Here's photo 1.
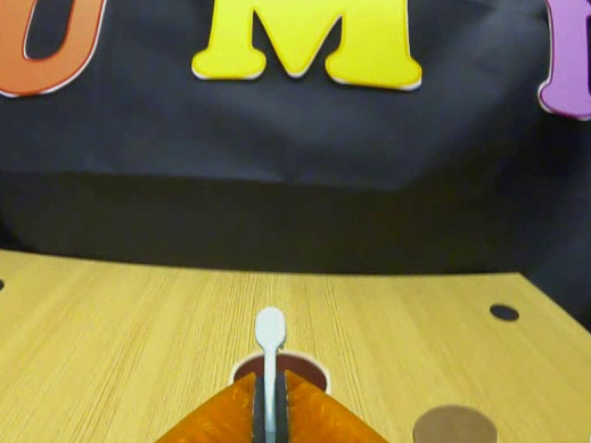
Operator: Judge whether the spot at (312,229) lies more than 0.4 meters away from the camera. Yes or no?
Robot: yes
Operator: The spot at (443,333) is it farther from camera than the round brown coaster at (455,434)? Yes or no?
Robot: yes
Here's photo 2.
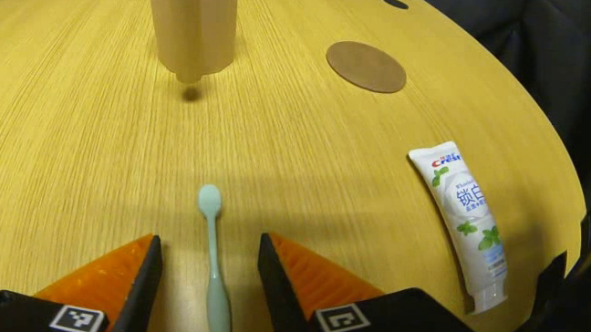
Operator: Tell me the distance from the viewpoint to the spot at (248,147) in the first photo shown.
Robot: ~0.518 meters
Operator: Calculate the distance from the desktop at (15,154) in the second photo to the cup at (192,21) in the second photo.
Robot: ~0.183 meters
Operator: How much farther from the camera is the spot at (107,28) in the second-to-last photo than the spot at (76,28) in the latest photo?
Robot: 0.202 meters
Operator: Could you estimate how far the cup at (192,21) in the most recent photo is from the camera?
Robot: ~0.169 meters
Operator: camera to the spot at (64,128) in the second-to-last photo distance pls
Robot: ~0.479 meters
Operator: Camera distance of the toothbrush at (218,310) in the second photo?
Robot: ~0.137 meters
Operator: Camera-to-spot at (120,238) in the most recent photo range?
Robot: ~0.148 meters
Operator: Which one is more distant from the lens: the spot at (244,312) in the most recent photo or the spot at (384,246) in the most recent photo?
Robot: the spot at (384,246) in the most recent photo
